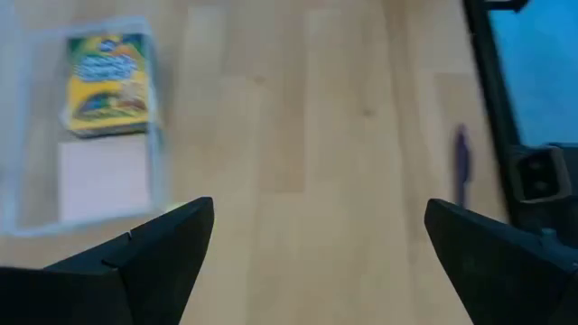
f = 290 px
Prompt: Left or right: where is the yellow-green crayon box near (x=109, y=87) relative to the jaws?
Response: left

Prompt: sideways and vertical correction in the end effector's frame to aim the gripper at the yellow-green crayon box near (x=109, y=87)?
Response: left: 0.180 m, up: 0.032 m

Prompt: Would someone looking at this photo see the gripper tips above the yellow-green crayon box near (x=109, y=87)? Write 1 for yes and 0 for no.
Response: 0

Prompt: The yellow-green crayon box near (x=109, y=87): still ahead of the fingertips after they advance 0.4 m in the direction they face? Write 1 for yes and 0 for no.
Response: 0

